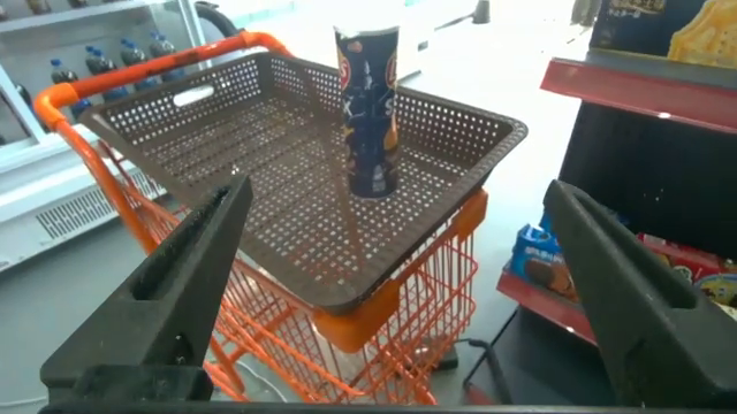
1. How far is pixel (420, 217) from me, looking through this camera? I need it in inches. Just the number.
13.5
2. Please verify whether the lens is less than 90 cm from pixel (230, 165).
Yep
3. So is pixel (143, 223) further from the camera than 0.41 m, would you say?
Yep
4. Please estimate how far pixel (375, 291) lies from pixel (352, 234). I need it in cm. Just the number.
11.6
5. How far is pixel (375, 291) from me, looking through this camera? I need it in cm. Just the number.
33.7
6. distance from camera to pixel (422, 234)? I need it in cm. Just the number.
33.1
